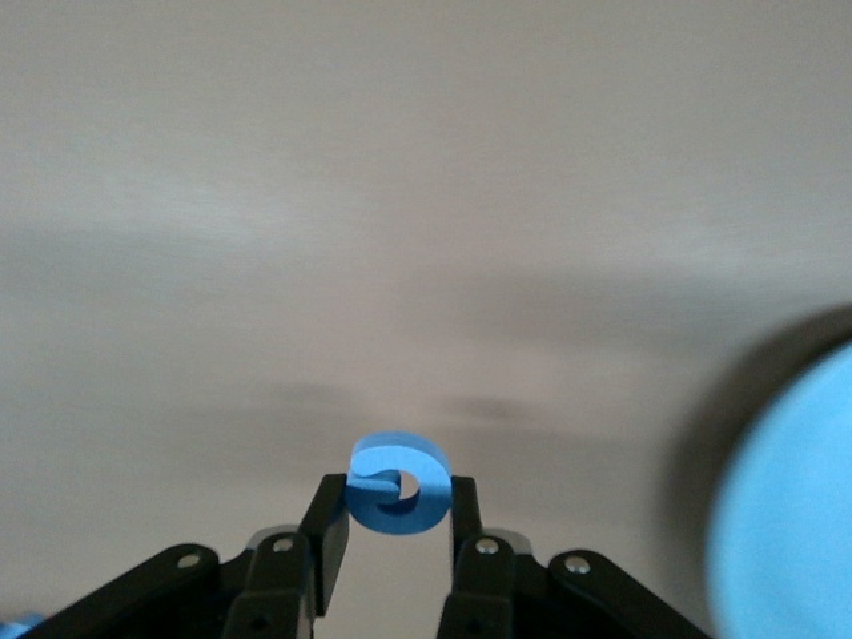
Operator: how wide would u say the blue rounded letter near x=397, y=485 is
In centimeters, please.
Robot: The blue rounded letter near x=397, y=485: about 3.0 cm.
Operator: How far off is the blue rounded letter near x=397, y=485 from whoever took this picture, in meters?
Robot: It's 0.147 m away.
